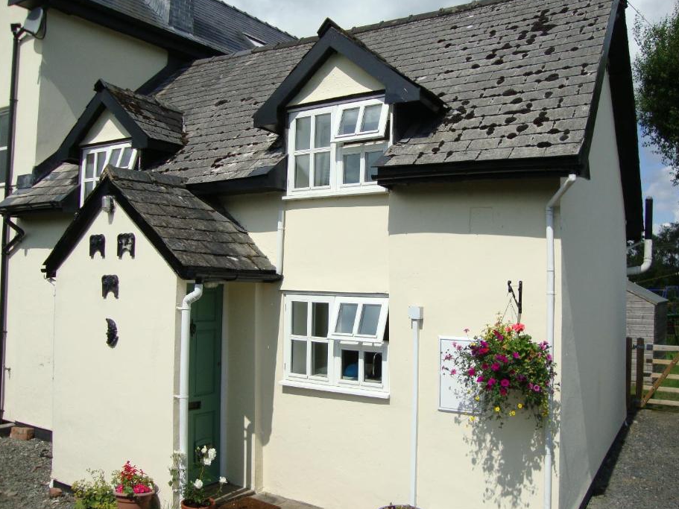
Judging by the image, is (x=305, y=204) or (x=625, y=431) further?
(x=625, y=431)

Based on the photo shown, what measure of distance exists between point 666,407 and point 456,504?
9.96 metres

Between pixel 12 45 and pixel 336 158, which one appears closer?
pixel 336 158

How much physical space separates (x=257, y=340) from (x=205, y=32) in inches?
417

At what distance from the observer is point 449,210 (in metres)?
7.48

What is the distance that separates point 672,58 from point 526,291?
16115 mm

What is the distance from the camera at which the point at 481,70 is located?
28.4 ft

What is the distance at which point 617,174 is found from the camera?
11.7m

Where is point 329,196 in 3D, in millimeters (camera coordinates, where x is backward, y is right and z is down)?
(-8502, -142, -790)

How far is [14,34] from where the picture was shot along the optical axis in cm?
1217

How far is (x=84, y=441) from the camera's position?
851 centimetres

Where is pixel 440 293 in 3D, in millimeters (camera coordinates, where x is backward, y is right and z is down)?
(-7458, 1203, 459)

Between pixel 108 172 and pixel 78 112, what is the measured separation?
17.1ft

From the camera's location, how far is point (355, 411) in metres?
8.04

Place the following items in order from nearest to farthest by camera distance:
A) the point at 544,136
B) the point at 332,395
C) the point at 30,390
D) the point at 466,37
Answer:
the point at 544,136
the point at 332,395
the point at 466,37
the point at 30,390

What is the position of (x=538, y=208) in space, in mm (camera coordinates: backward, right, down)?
(-6964, 2209, -514)

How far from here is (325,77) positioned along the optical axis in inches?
344

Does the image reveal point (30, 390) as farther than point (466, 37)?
Yes

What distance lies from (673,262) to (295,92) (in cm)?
6125

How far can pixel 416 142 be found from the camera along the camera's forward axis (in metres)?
7.79

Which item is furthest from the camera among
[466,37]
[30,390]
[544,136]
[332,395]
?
[30,390]

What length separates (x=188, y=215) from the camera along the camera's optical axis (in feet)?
28.1

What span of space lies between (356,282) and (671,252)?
6158cm
